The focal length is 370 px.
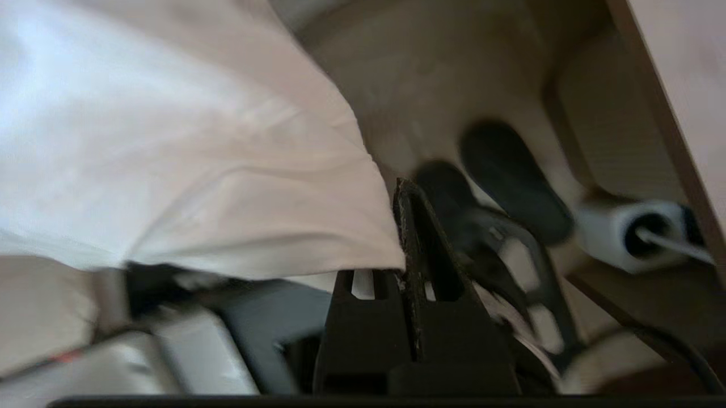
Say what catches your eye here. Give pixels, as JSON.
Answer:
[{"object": "white roll", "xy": [629, 234]}, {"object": "duvet", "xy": [199, 169]}]

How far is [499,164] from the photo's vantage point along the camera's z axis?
74.4 cm

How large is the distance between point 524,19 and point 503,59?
8.1 cm

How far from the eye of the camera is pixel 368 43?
29.41 inches

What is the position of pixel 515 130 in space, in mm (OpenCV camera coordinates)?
(313, -156, 759)

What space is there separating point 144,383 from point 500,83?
2.476 feet

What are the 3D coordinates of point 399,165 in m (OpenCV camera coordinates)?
(0.075, -0.086, 0.802)

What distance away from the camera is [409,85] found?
763 millimetres

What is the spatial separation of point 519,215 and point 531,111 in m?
0.216

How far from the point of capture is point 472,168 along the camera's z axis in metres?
0.765

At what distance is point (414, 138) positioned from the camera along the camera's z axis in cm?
78.7

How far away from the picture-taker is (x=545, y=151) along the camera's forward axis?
0.771 metres

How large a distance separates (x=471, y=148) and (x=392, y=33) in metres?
0.284

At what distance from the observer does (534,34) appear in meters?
0.722

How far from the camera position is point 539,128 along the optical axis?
0.762 m
